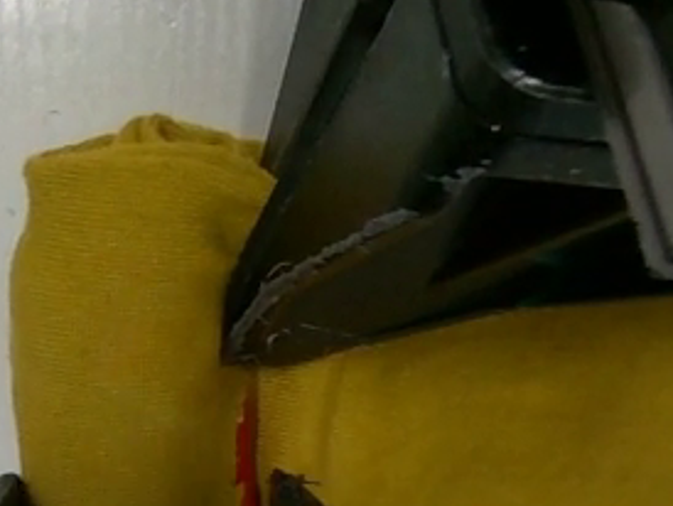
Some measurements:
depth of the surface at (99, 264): 13.1cm.
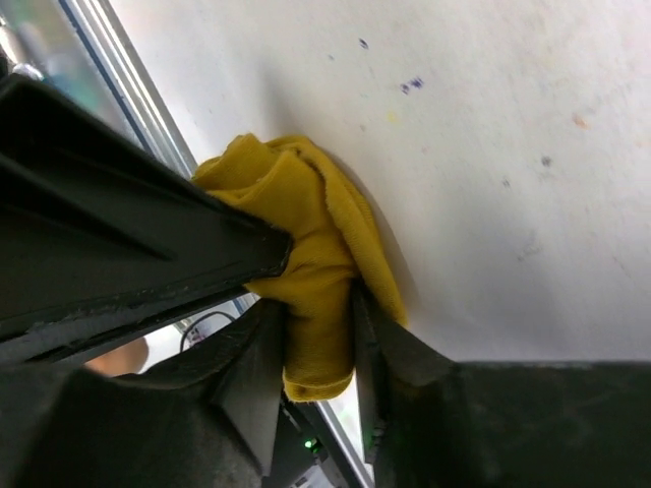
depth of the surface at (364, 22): 8.9cm.
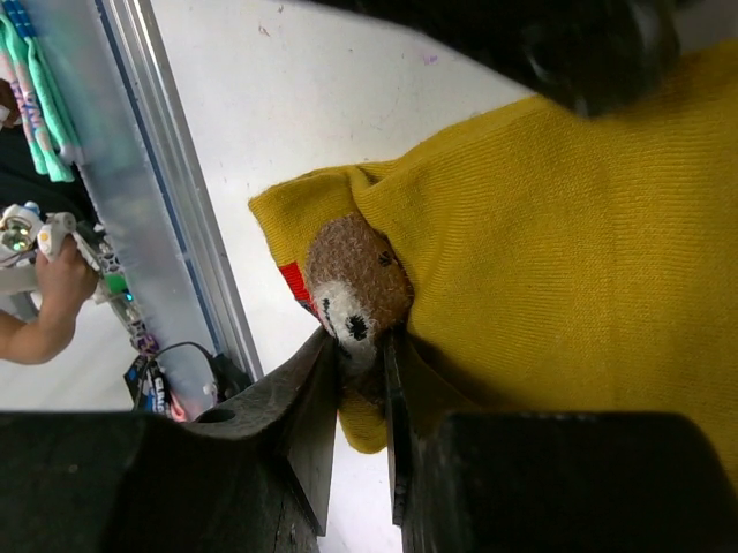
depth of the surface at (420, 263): 11.9cm.
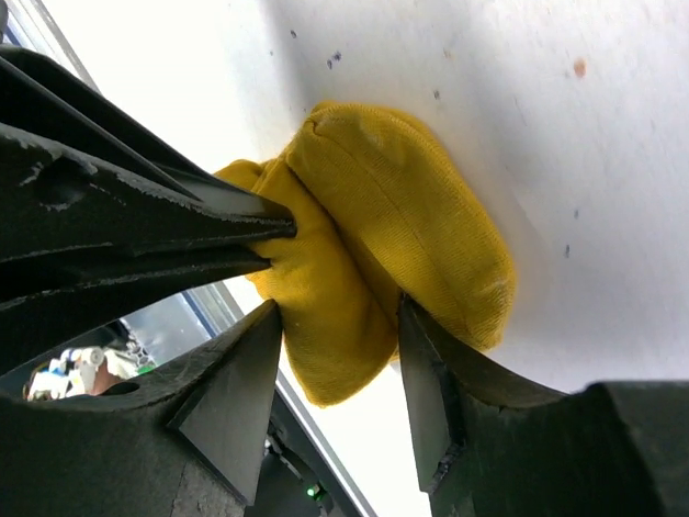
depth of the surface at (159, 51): 17.9cm.
